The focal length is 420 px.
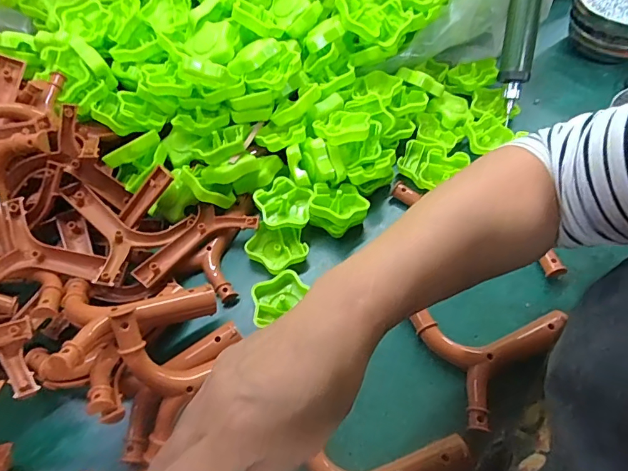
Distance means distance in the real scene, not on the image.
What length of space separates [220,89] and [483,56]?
0.391 m

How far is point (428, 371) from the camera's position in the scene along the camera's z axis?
16.08 inches

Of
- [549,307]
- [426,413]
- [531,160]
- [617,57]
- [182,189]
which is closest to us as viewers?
[531,160]

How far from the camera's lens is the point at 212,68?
46.7cm

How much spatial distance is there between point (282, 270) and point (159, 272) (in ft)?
0.432

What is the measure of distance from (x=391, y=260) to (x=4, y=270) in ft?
1.325

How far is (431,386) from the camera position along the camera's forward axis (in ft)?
1.325

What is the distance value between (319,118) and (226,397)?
400 millimetres

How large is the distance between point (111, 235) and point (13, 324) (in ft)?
0.401

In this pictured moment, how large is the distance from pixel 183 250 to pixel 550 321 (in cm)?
38.4

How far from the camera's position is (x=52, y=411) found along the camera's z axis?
1.330 feet

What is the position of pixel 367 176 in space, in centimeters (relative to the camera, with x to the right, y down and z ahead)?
(6.4, -7.0, 50.6)

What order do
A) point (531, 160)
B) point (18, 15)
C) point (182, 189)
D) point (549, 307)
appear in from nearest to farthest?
point (531, 160) < point (549, 307) < point (182, 189) < point (18, 15)

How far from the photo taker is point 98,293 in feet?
1.474

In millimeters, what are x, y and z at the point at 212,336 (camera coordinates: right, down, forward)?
(-97, 97, 410)

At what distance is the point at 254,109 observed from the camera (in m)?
0.519

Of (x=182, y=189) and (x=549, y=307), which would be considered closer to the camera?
(x=549, y=307)

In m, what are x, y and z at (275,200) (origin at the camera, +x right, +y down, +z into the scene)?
(-0.046, -0.042, 0.505)

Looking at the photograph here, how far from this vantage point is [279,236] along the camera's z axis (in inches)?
19.70

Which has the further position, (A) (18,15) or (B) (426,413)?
(A) (18,15)

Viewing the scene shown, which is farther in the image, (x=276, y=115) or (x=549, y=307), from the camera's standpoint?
(x=276, y=115)

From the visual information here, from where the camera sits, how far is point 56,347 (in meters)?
0.429

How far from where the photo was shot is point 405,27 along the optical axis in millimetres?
539
